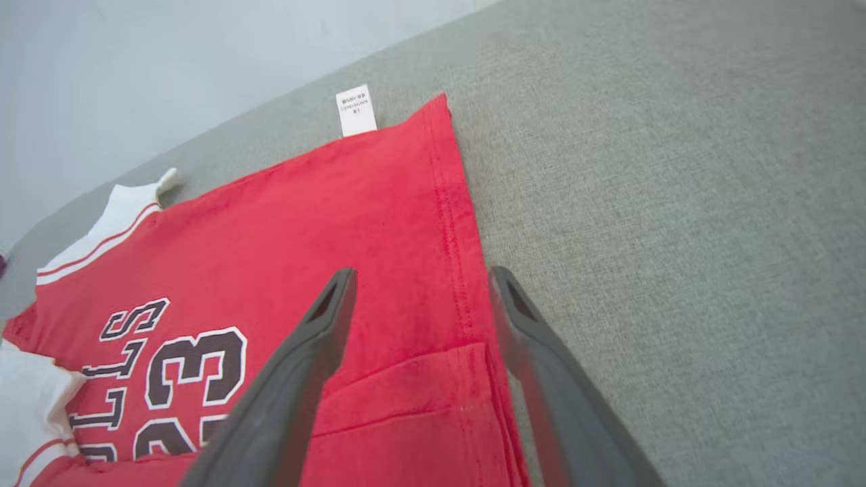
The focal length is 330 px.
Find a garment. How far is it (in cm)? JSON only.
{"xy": [176, 295], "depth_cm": 22.1}
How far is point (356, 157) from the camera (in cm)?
22.8
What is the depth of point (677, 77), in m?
0.189
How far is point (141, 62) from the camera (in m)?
0.456
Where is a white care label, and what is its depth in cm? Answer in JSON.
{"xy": [353, 100], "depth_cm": 22.9}
